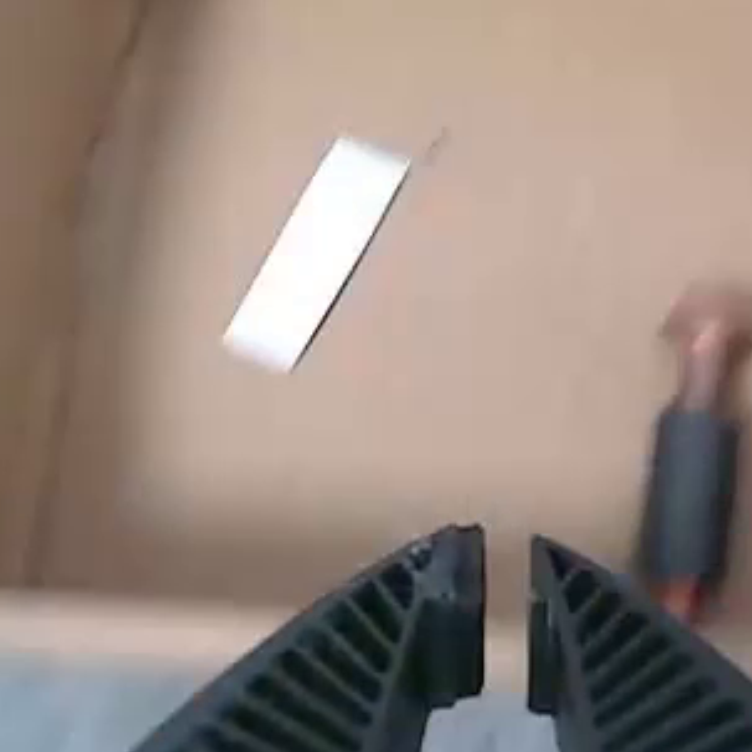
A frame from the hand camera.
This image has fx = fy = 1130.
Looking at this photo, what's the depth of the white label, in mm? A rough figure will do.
243
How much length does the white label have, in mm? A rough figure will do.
55
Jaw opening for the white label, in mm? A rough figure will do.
19
